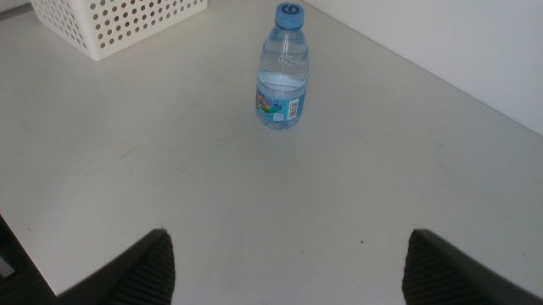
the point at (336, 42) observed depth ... 67.7 centimeters
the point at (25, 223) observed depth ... 41.4 centimeters
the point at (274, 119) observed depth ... 50.2 centimeters
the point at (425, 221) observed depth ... 45.0 centimeters
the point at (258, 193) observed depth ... 46.1 centimeters
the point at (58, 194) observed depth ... 44.1 centimeters
